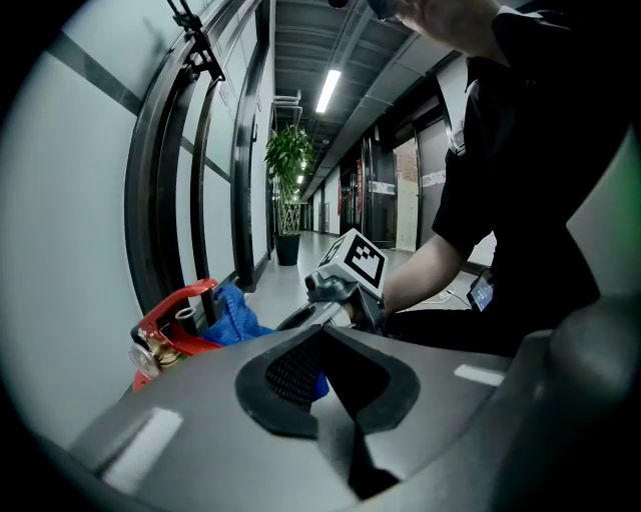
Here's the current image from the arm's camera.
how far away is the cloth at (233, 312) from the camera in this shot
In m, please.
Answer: 0.13
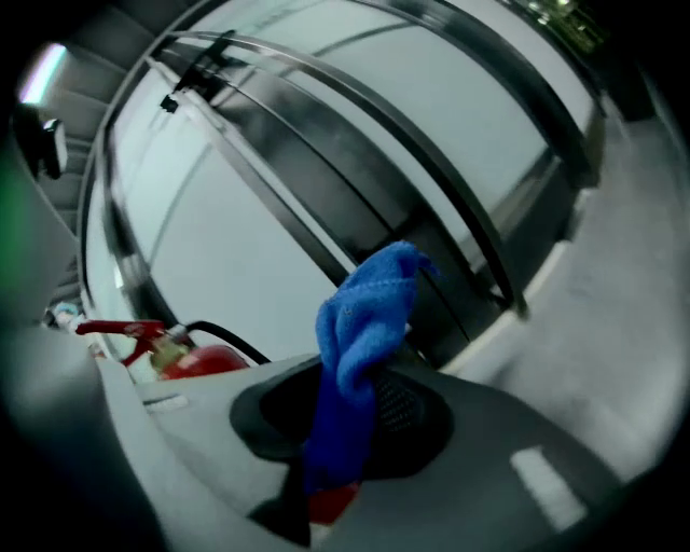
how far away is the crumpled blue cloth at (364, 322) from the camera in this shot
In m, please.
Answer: 0.09
